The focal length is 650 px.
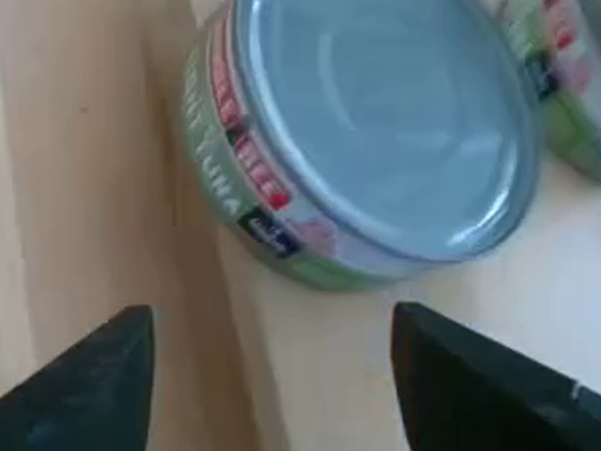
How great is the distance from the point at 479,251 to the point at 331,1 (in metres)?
0.063

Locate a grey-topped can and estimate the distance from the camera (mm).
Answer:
(375, 123), 142 mm

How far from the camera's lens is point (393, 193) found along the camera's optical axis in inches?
5.43

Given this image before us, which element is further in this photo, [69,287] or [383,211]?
[69,287]

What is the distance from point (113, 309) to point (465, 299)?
0.096 m

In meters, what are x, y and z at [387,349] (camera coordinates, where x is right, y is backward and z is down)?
(0.021, -0.165, 0.031)

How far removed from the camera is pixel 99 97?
7.51 inches

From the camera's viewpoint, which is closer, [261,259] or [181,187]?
[261,259]

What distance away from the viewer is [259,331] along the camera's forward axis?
0.484 feet

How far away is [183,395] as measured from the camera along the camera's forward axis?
175 mm

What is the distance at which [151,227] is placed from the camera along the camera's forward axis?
0.186 metres

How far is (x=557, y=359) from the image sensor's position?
19.9cm

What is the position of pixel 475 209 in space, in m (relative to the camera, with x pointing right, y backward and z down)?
(0.037, -0.148, -0.003)

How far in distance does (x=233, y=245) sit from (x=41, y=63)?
0.086 m

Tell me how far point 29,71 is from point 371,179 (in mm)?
108

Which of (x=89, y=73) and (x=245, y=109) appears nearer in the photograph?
(x=245, y=109)

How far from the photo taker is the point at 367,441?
0.153 meters

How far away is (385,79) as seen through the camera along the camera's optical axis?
148 mm
